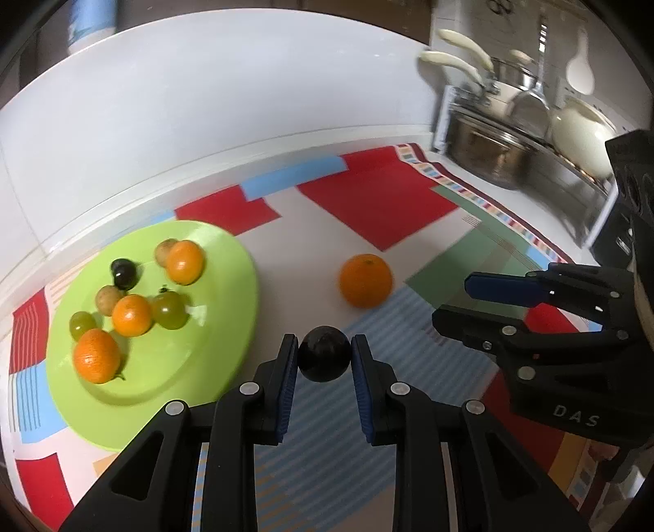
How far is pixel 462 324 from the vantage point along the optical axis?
11.6 cm

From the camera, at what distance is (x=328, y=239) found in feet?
0.79

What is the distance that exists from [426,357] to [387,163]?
1.056 ft

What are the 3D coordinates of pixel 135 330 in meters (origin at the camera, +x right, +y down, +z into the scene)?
(-0.138, 0.039, 0.143)

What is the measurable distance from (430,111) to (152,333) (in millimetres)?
603

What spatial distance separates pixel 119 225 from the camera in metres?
0.21

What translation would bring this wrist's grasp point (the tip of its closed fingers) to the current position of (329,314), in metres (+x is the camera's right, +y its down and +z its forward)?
(0.004, -0.007, 0.053)

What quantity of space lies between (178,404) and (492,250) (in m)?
0.32

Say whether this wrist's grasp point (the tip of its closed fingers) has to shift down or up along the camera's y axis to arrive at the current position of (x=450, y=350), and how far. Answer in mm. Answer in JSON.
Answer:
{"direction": "down", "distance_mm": 19}

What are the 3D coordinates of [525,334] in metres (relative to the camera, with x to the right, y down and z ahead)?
(0.089, 0.025, 0.083)

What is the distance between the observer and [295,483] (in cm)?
10.4

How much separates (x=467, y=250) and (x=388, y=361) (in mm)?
168

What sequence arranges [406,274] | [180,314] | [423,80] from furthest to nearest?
[423,80], [406,274], [180,314]

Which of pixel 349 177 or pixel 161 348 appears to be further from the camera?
pixel 349 177

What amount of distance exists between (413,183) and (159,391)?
0.39 meters

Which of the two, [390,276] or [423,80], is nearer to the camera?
[390,276]

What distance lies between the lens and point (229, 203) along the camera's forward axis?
10.45 inches

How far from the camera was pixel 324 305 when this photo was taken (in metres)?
0.19

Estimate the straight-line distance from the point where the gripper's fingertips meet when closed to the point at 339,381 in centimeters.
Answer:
3.7

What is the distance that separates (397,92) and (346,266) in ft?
1.24

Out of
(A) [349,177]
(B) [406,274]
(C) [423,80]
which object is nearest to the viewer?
(B) [406,274]

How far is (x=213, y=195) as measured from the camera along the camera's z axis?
0.866 feet

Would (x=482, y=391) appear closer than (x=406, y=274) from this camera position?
Yes

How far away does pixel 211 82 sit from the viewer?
18.9cm

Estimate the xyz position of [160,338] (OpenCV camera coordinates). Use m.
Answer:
(-0.122, 0.045, 0.154)

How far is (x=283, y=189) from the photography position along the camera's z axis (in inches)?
11.77

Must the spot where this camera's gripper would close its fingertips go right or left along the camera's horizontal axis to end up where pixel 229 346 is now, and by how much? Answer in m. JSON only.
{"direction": "left", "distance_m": 0.058}
